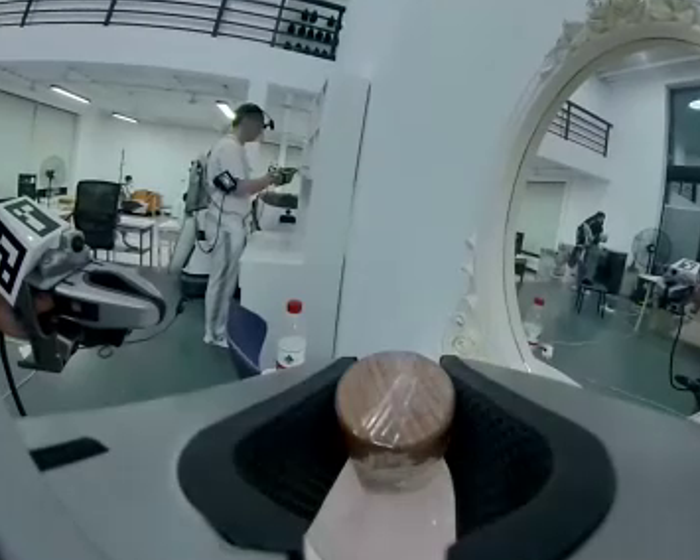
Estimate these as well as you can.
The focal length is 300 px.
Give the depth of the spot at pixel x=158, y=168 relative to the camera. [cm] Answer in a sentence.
That's 455 cm.
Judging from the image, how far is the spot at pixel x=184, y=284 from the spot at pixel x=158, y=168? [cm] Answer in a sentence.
They're about 286 cm apart.
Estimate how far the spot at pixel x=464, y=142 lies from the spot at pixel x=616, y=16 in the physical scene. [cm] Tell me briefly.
approx 43 cm
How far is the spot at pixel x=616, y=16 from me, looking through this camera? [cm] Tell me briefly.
21 cm, roughly.
